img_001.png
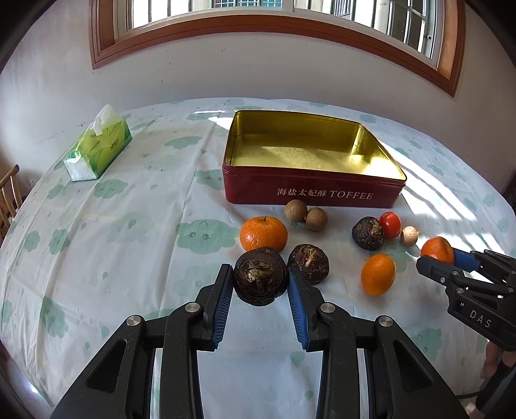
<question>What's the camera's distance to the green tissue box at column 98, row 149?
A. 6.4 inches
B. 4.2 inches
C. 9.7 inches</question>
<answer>C</answer>
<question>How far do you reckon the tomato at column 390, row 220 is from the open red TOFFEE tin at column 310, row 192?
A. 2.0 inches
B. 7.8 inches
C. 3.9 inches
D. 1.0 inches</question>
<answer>C</answer>
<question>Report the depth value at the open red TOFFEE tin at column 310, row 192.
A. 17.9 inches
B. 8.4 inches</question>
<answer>B</answer>
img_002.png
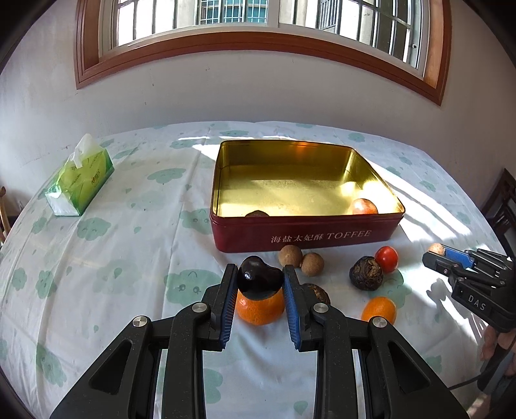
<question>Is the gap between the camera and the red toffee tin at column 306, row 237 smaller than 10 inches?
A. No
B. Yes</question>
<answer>B</answer>
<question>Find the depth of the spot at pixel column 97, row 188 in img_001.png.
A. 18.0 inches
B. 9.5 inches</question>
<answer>B</answer>
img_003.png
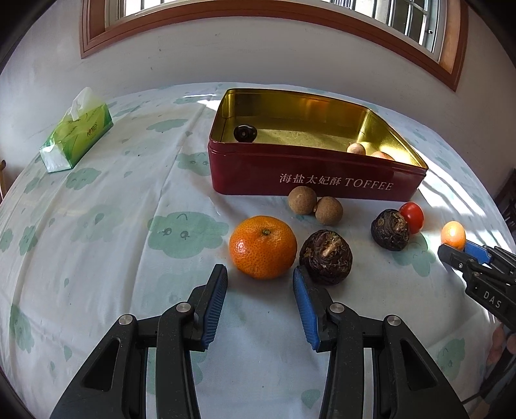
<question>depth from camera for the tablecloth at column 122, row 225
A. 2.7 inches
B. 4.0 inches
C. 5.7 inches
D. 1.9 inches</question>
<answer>C</answer>
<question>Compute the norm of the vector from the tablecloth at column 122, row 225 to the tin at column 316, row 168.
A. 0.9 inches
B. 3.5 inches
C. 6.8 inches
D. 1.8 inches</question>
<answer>C</answer>
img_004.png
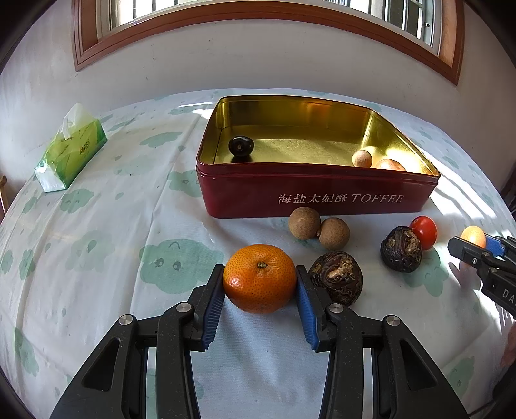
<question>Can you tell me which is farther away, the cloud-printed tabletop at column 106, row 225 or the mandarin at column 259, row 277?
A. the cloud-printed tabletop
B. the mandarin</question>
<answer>A</answer>
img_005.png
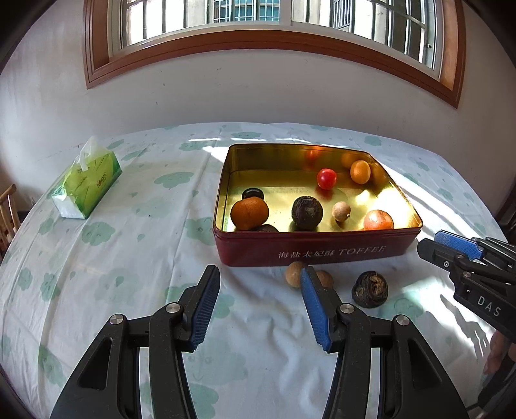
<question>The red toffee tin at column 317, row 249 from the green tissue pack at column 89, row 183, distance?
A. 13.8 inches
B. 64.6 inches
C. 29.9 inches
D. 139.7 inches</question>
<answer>A</answer>
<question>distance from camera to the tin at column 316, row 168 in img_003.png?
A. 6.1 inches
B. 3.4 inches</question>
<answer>A</answer>
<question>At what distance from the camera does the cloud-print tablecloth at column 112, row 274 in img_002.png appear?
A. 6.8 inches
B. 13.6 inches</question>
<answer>A</answer>
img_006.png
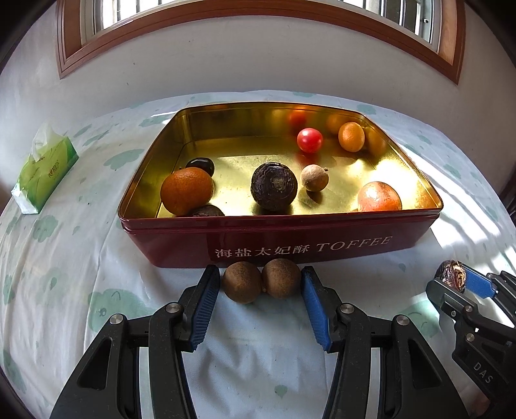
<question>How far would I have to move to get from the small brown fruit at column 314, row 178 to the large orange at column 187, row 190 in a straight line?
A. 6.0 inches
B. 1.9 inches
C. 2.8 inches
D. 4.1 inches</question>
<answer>D</answer>
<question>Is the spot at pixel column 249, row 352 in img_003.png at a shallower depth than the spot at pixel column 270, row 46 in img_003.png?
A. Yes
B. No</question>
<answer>A</answer>
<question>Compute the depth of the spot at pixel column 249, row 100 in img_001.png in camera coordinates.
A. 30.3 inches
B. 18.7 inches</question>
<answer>B</answer>
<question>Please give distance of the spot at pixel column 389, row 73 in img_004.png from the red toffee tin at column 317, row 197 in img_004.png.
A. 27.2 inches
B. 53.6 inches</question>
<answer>A</answer>
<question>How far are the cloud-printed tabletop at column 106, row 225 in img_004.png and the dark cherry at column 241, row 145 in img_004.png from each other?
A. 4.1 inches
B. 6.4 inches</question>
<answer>B</answer>
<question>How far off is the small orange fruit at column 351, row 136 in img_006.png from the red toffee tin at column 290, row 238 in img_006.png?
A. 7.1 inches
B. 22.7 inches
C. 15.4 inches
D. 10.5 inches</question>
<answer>A</answer>
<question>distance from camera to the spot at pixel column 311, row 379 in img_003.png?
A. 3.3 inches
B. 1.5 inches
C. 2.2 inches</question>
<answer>A</answer>
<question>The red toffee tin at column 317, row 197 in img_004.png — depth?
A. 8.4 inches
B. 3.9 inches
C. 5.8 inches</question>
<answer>C</answer>
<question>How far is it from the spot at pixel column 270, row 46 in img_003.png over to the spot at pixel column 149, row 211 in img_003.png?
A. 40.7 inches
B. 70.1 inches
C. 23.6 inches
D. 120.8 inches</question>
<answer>C</answer>
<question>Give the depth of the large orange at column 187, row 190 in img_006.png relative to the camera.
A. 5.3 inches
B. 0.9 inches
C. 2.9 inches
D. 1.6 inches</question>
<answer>A</answer>
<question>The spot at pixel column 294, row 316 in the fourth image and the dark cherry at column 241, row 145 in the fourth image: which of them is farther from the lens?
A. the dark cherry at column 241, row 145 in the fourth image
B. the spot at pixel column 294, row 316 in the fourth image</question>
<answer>A</answer>
